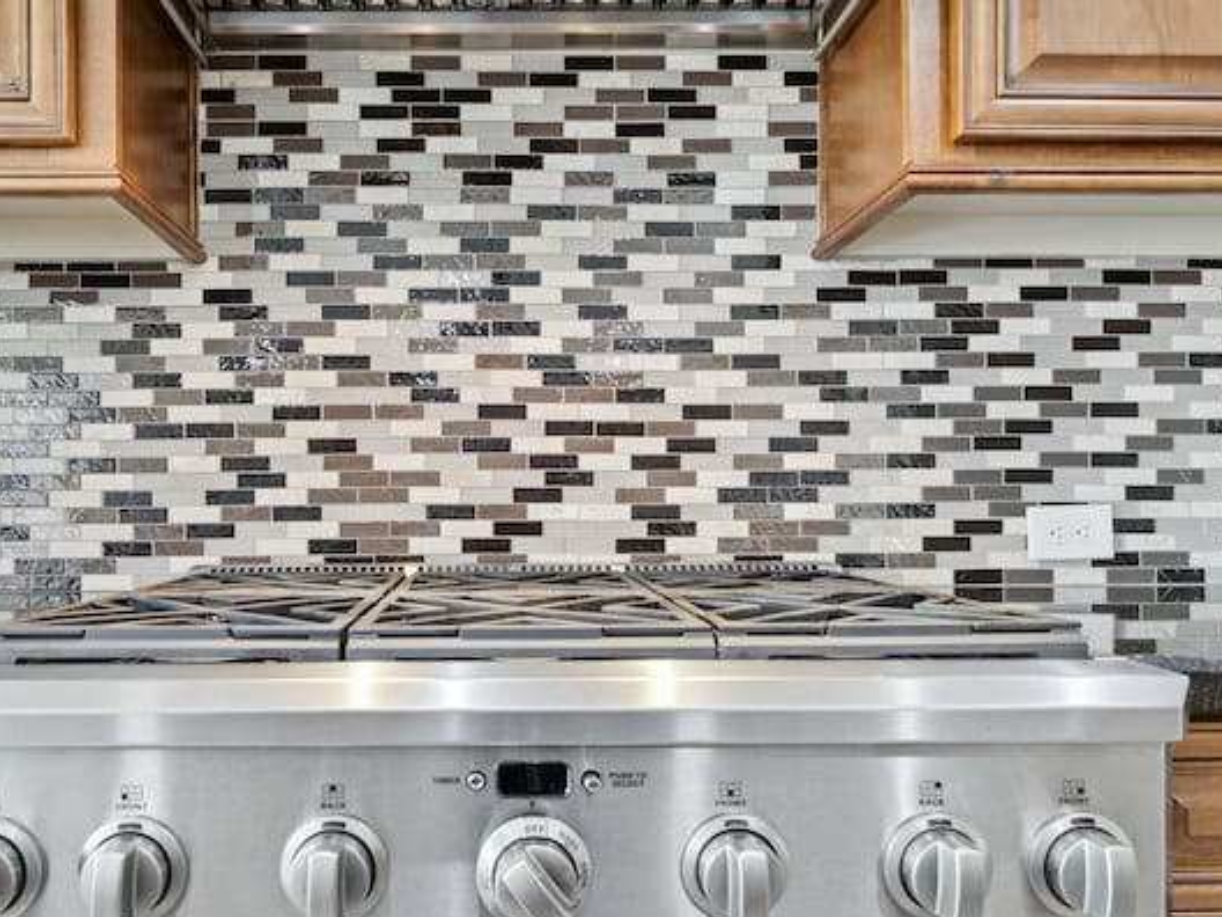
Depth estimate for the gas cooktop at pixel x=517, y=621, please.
Approx. 105.0 centimeters
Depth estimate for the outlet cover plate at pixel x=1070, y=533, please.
Approx. 149.8 centimeters
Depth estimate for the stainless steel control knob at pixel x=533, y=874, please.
Approx. 86.1 centimeters
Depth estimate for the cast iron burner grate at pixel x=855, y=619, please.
Approx. 105.8 centimeters
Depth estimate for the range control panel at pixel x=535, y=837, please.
Approx. 89.3 centimeters
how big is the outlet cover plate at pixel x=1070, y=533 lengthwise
Approx. 10.0 centimeters
